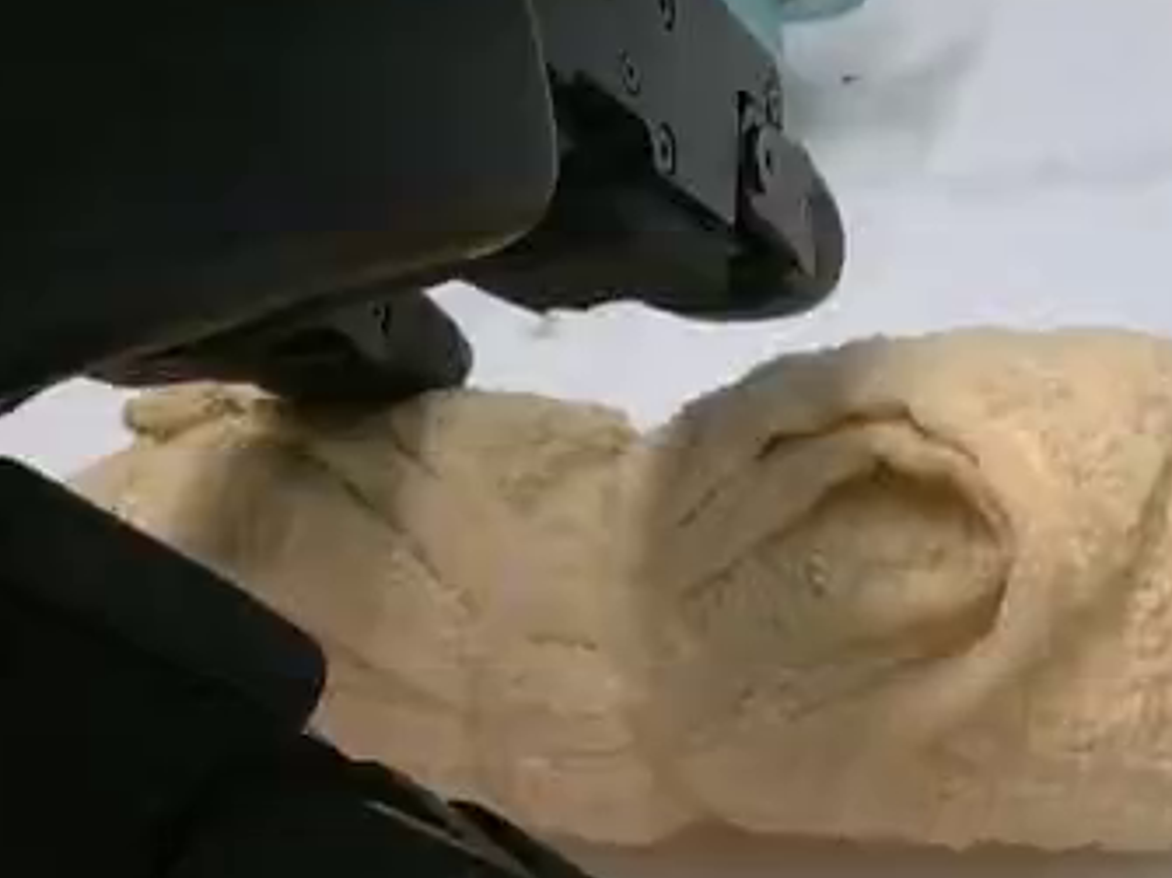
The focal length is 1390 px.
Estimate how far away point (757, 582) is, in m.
0.15
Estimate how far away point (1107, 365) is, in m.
0.14
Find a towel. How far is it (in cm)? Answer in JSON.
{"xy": [974, 585], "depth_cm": 13.8}
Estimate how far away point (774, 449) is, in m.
0.15
